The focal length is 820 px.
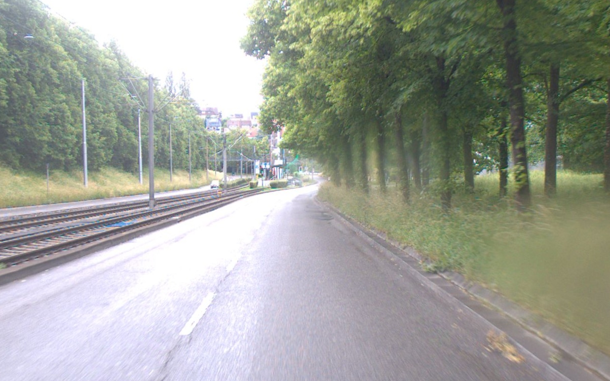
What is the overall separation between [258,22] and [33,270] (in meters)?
12.3

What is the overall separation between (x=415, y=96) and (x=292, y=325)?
36.0 feet

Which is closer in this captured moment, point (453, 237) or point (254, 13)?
point (453, 237)

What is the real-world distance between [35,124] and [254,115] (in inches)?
1113

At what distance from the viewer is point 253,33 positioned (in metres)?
23.7

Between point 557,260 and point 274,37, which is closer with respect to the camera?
point 557,260

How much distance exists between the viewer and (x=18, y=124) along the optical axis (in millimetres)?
67782

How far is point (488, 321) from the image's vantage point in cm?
867

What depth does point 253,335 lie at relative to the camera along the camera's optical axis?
27.2 ft

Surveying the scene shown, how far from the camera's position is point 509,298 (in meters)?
9.21

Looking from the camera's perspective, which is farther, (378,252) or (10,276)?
(378,252)

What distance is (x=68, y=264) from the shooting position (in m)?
14.9

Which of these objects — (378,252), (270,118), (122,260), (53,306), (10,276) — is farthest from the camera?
(270,118)

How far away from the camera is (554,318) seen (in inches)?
309

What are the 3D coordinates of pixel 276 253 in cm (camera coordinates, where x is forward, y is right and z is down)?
(1750, -61, 127)

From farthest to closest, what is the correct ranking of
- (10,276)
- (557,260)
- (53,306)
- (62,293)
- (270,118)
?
(270,118) → (10,276) → (62,293) → (53,306) → (557,260)

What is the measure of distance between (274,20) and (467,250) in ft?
45.8

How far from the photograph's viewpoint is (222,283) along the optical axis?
1219 centimetres

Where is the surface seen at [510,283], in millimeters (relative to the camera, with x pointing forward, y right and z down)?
(9804, 2473, 1066)

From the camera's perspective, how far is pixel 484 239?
12.3 metres

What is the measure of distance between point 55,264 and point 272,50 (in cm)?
1376

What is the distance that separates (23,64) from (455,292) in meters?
61.6

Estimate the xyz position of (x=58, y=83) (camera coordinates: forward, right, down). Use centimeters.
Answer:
(7420, -2230, -919)
